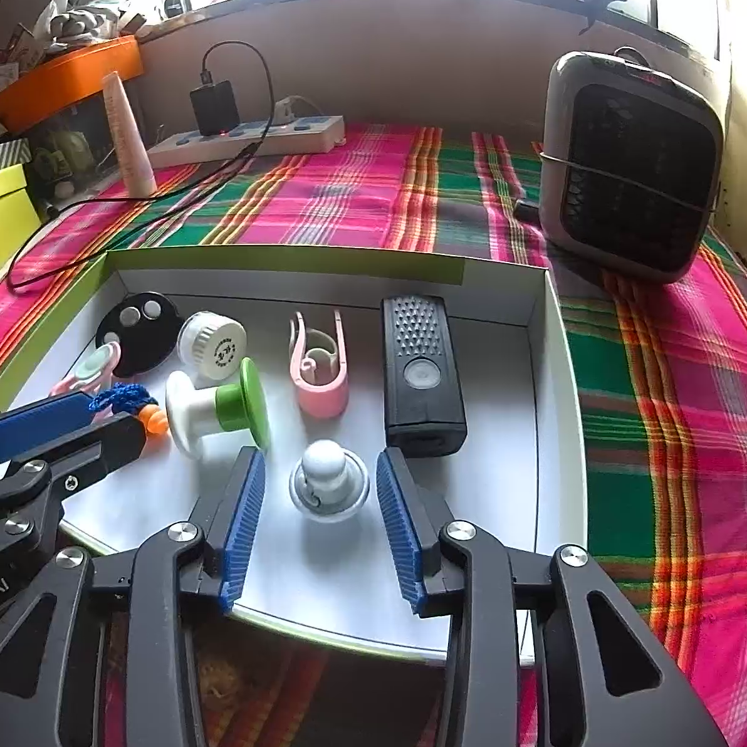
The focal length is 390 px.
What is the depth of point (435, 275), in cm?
16.0
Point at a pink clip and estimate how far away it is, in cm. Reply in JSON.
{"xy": [318, 366], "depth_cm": 15.1}
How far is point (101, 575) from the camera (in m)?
0.06
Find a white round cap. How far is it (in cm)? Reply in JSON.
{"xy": [213, 341], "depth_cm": 15.3}
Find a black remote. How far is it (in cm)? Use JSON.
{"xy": [425, 415], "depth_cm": 11.9}
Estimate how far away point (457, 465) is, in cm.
12.8
